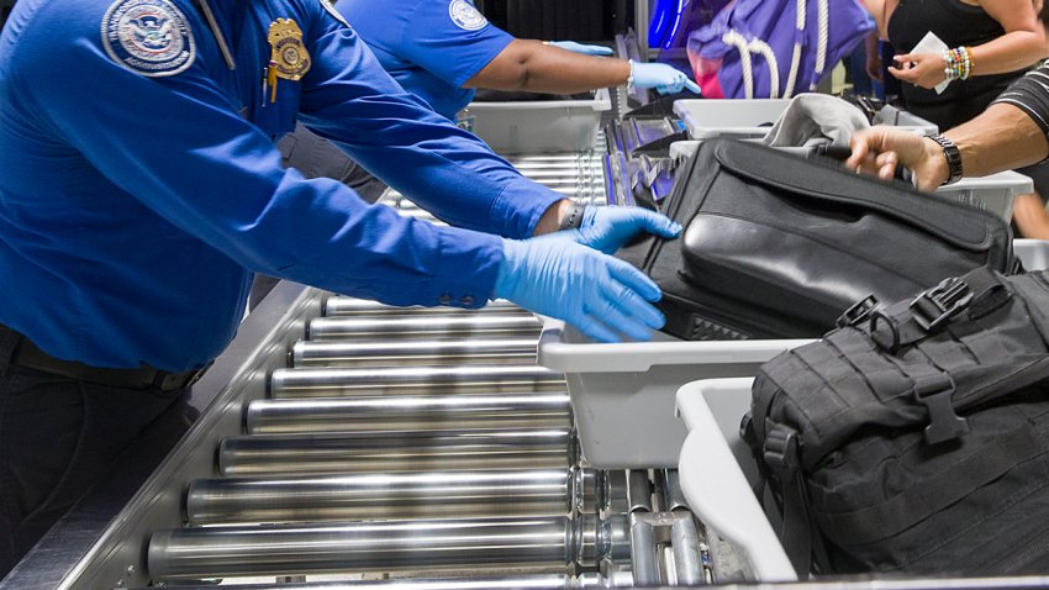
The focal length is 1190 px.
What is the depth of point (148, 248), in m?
1.323
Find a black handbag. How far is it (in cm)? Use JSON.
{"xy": [804, 242], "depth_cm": 124.7}
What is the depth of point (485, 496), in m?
1.345
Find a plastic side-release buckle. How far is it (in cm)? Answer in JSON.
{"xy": [939, 409], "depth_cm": 98.0}
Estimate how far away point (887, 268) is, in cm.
122.0
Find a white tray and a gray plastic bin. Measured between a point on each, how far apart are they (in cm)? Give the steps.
White tray: pixel (727, 474), depth ≈ 96.2 cm
Gray plastic bin: pixel (539, 124), depth ≈ 315.3 cm
Offset in the image plane ≈ 61.0 cm
Depth offset = 315.3 − 96.2 = 219.1 cm
Straight-line distance = √(offset in the image plane² + depth offset²) = √(61.0² + 219.1²) = 227.4 cm
